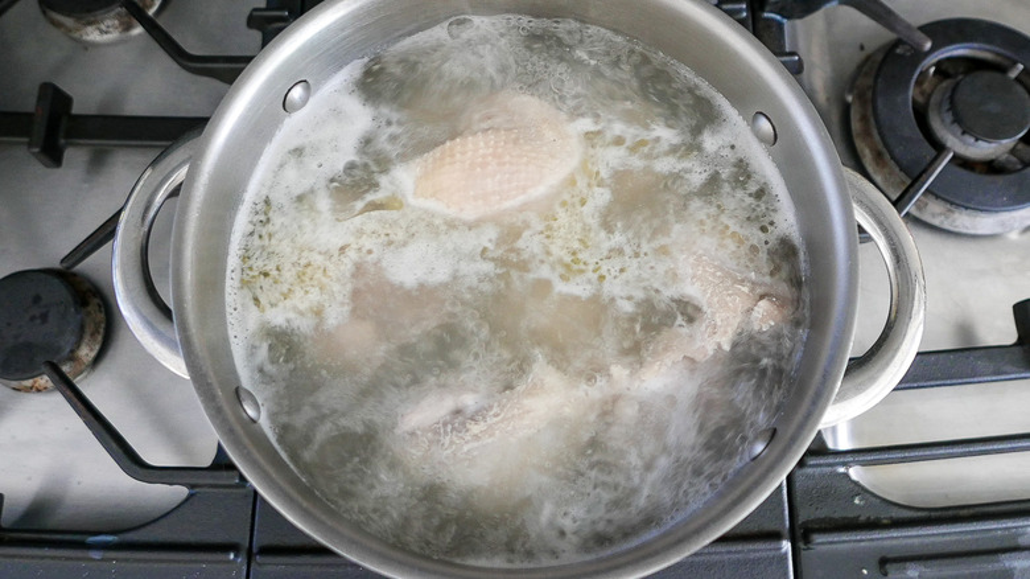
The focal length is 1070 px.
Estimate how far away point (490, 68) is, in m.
0.514
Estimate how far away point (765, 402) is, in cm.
46.0
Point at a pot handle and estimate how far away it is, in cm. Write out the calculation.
Pixel: (899, 313)
Edges: (868, 409), (878, 189)
Span in the image = √((878 - 868)² + (409 - 189)²) = 220 px
Physical span ≈ 8.5 cm
Distance from the camera = focal length × physical span / span in the image = 1070 × 8.5 / 220 = 41.3 cm
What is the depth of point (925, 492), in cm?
47.1
